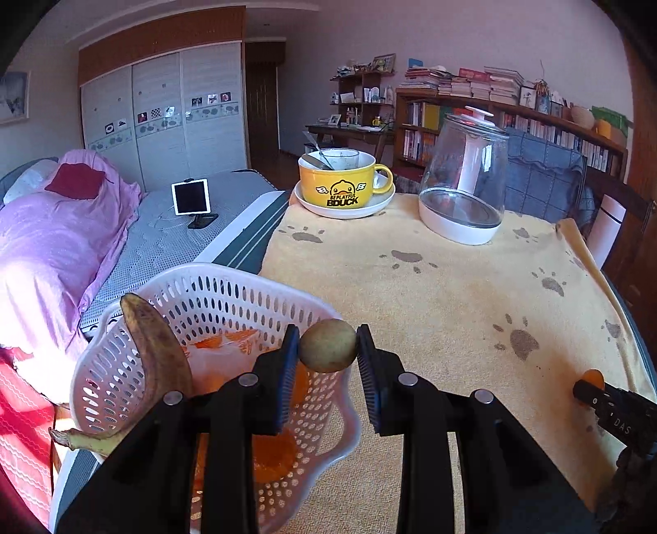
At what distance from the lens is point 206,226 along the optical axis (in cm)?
115.7

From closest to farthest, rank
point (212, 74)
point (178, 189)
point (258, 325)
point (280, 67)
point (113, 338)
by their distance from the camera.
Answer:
1. point (113, 338)
2. point (258, 325)
3. point (178, 189)
4. point (212, 74)
5. point (280, 67)

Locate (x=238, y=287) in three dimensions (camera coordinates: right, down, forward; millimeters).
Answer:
(-67, 14, 187)

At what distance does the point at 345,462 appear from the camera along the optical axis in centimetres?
13.8

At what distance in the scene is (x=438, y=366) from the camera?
7.80 inches

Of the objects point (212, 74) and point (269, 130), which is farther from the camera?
point (269, 130)

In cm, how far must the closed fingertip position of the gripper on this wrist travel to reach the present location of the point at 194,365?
9.4

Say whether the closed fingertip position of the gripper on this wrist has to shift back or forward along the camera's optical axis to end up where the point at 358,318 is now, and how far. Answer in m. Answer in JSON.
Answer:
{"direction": "forward", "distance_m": 0.114}

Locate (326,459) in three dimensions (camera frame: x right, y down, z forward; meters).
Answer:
(0.000, 0.086, 0.091)

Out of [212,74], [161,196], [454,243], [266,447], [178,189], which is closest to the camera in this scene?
[266,447]

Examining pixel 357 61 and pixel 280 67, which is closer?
pixel 357 61

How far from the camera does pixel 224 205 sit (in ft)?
4.549

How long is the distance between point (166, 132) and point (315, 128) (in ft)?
6.554

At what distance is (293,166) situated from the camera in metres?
3.642

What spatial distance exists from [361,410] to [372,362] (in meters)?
0.111

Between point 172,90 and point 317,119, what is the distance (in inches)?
82.97

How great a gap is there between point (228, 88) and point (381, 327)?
3.611 meters

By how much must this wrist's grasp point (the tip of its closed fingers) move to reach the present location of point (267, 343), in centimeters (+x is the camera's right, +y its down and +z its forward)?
(-4.7, 2.5, 6.5)

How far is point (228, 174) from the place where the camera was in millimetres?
2004

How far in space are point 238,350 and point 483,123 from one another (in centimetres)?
40.6

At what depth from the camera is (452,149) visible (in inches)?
12.18

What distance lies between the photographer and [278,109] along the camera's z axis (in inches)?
175.24

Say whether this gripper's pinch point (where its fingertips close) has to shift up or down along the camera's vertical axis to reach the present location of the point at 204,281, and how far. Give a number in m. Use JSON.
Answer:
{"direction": "up", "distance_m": 0.025}

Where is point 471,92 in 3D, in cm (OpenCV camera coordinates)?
(84.2, -102.3, 101.6)

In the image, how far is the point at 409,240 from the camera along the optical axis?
1.183ft

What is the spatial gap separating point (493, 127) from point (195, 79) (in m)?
3.572

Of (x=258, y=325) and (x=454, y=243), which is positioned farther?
(x=454, y=243)
